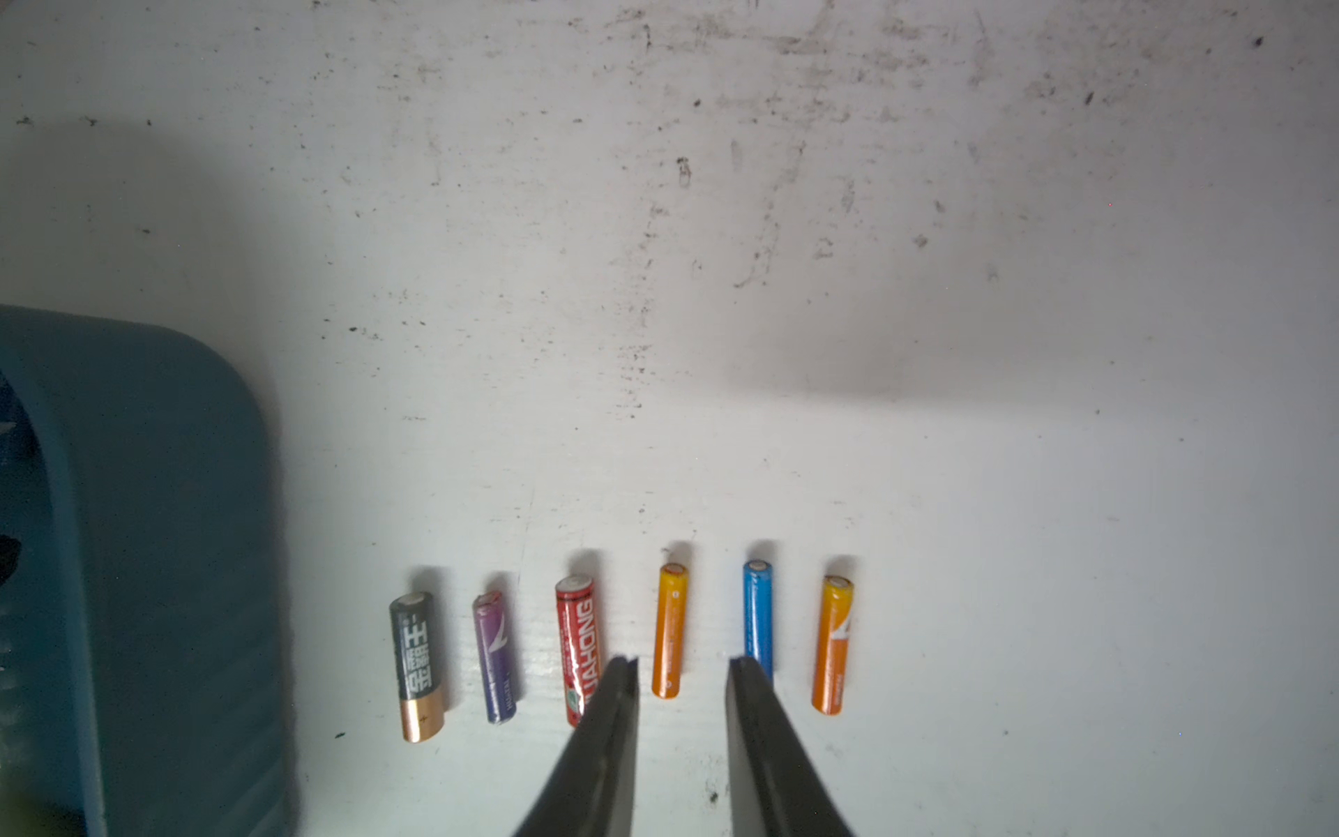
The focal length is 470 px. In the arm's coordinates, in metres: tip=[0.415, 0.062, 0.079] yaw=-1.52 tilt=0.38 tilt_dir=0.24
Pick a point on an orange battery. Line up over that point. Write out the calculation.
Orange battery: pixel (839, 591)
Going straight down, the gripper lands at: (687, 550)
Error right in the image ≈ 0.051 m
Error up in the image ≈ -0.009 m
Image right, in the arm's axes = (cos(yaw), sin(yaw)) = (cos(-1.52), sin(-1.52)) = (0.051, -0.999)
Image up, in the arm's axes = (-sin(yaw), cos(yaw)) = (0.999, 0.051)
Move = error right · image right + error up · image up = 0.051 · (0.051, -0.999) + (-0.009) · (0.999, 0.051) = (-0.006, -0.051) m
Target = tip + move = (0.415, 0.062) + (-0.006, -0.051) = (0.409, 0.011) m
Distance to move = √((-0.006)² + (-0.051)²) = 0.051 m
Lined up before moving (within 0.02 m)? 0.051 ≥ 0.02, so no
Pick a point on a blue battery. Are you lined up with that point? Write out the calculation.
Blue battery: pixel (755, 570)
Going straight down, the gripper lands at: (687, 550)
Error right in the image ≈ 0.023 m
Error up in the image ≈ -0.004 m
Image right, in the arm's axes = (cos(yaw), sin(yaw)) = (cos(-1.52), sin(-1.52)) = (0.051, -0.999)
Image up, in the arm's axes = (-sin(yaw), cos(yaw)) = (0.999, 0.051)
Move = error right · image right + error up · image up = 0.023 · (0.051, -0.999) + (-0.004) · (0.999, 0.051) = (-0.003, -0.023) m
Target = tip + move = (0.415, 0.062) + (-0.003, -0.023) = (0.412, 0.039) m
Distance to move = √((-0.003)² + (-0.023)²) = 0.023 m
Lined up (within 0.02 m)? 0.023 ≥ 0.02, so no
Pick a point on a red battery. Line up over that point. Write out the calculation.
Red battery: pixel (579, 635)
Going straight down, the gripper lands at: (687, 550)
Error right in the image ≈ -0.036 m
Error up in the image ≈ -0.025 m
Image right, in the arm's axes = (cos(yaw), sin(yaw)) = (cos(-1.52), sin(-1.52)) = (0.051, -0.999)
Image up, in the arm's axes = (-sin(yaw), cos(yaw)) = (0.999, 0.051)
Move = error right · image right + error up · image up = -0.036 · (0.051, -0.999) + (-0.025) · (0.999, 0.051) = (-0.027, 0.035) m
Target = tip + move = (0.415, 0.062) + (-0.027, 0.035) = (0.388, 0.097) m
Distance to move = √((-0.027)² + 0.035²) = 0.044 m
Lined up before moving (within 0.02 m)? 0.044 ≥ 0.02, so no
